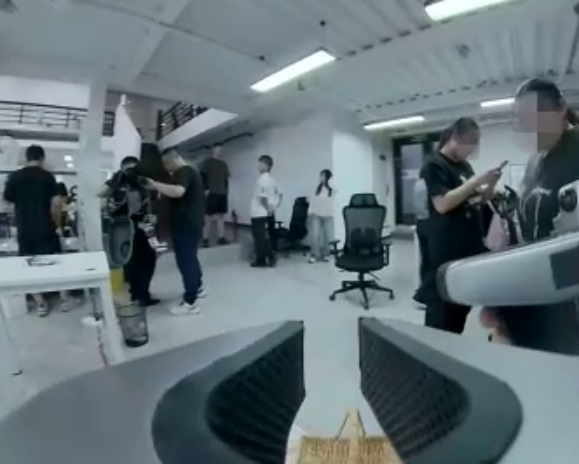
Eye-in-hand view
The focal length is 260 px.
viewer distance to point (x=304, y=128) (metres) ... 4.73
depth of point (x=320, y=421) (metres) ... 1.23
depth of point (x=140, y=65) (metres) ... 2.57
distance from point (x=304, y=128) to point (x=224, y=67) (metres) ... 2.11
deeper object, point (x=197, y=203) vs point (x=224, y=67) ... point (x=224, y=67)
